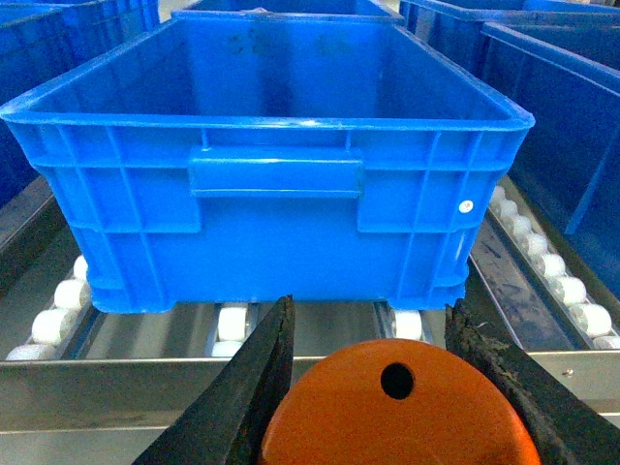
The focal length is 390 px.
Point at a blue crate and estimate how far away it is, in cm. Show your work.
Pixel: (235, 157)
Edges: (33, 164), (512, 158)
Size in the image = √((512 - 33)² + (164 - 158)²) = 479 px
Actual size ≈ 29.6 cm
Depth = focal length × actual size / size in the image = 390 × 29.6 / 479 = 24.1 cm
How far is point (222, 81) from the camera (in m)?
0.597
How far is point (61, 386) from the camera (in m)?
0.270
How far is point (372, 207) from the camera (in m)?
0.259
